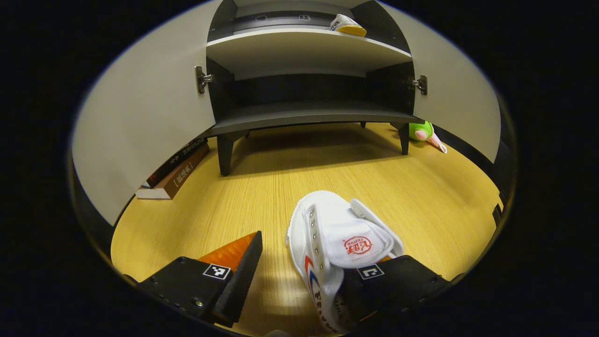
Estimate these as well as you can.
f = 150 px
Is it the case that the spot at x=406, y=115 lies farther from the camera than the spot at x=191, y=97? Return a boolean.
true
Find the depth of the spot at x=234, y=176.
roughly 296 millimeters
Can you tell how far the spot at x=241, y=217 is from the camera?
roughly 202 millimeters
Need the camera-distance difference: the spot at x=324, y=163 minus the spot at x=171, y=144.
roughly 196 millimeters
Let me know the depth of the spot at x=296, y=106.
roughly 299 millimeters
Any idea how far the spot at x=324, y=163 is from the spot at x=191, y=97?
roughly 284 millimeters
